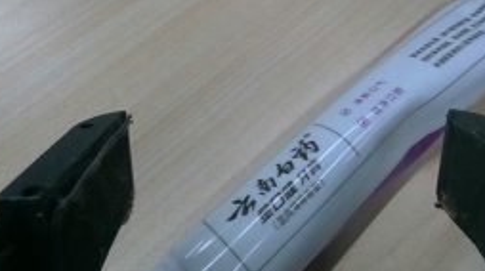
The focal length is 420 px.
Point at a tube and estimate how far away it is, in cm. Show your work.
Position in the image: (346, 161)
Edges: (319, 117), (382, 183)
Size in the image = sqrt((382 - 319)**2 + (183 - 117)**2) = 91 px
Actual size ~ 2.8 cm
Depth = focal length * actual size / size in the image = 420 * 2.8 / 91 = 12.9 cm
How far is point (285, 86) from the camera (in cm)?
16.5
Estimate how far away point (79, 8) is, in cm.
19.4
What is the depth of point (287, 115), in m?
0.16
